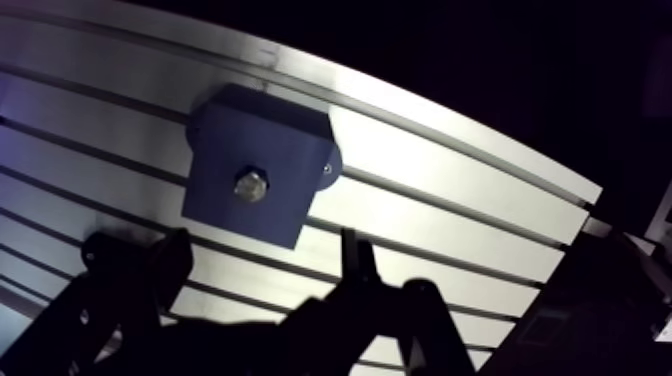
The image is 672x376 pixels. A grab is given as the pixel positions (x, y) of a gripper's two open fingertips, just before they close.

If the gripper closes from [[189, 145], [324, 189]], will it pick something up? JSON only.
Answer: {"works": true}

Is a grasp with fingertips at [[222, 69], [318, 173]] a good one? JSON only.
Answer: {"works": false, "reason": "finger_hits_object"}

